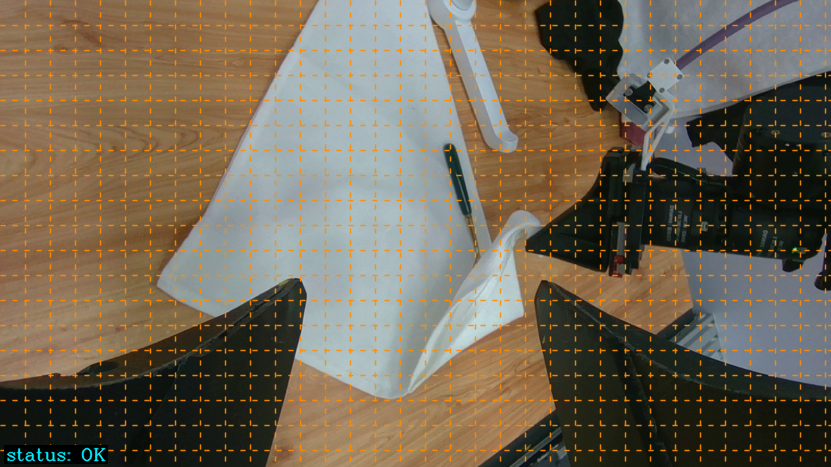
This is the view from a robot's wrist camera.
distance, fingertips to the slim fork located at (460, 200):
33.9 centimetres
